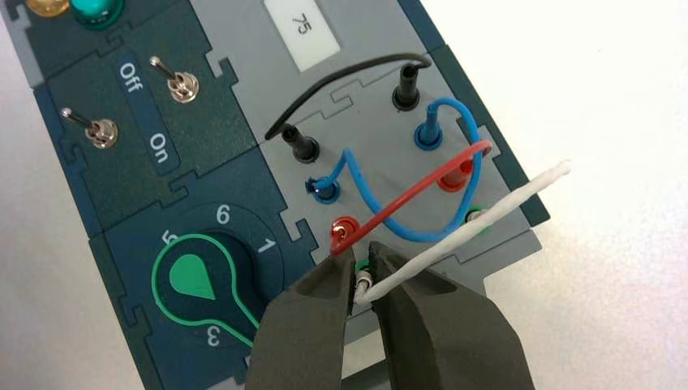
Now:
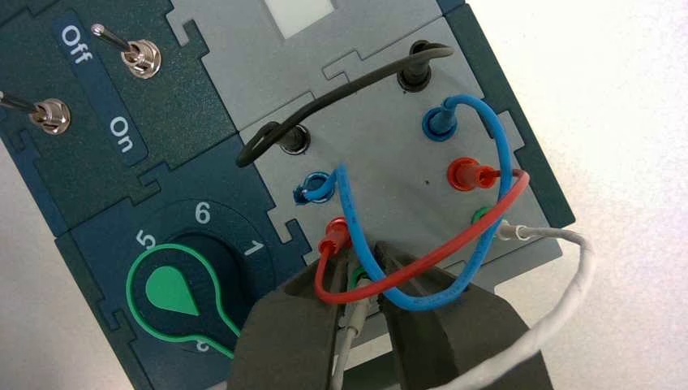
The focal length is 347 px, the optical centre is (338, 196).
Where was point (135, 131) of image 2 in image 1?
[171, 145]
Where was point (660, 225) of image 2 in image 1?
[643, 244]
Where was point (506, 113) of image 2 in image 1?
[483, 127]
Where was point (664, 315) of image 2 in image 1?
[660, 334]
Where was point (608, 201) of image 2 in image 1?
[591, 222]
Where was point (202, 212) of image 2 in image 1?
[223, 213]
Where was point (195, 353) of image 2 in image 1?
[206, 348]
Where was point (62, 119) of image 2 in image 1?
[111, 136]
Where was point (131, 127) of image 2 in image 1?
[168, 142]
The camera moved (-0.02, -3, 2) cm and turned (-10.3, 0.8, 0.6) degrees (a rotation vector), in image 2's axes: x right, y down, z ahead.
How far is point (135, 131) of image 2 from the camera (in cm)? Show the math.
Match in image 1: (171, 145)
Lens distortion: small
Without the rotation = (171, 145) rotated by (10.3, -0.8, -0.6) degrees = (157, 80)
Parallax in y = 80 - 131 = -51 px
Pixels from centre = 80 - 196 = -116 px
Depth = (focal length · move down - pixels from centre · move ahead) / parallax = (347 · (-3) - (-116) · 2) / (-51) = (-1041 - (-232)) / (-51) = -809 / (-51) = 15.9 cm
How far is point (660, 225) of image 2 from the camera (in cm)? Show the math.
Match in image 1: (643, 244)
Lens distortion: small
Without the rotation = (643, 244) rotated by (10.3, -0.8, -0.6) degrees = (632, 178)
Parallax in y = 178 - 225 = -47 px
Pixels from centre = 178 - 196 = -18 px
Depth = (focal length · move down - pixels from centre · move ahead) / parallax = (347 · (-3) - (-18) · 2) / (-47) = (-1041 - (-36)) / (-47) = -1005 / (-47) = 21.4 cm
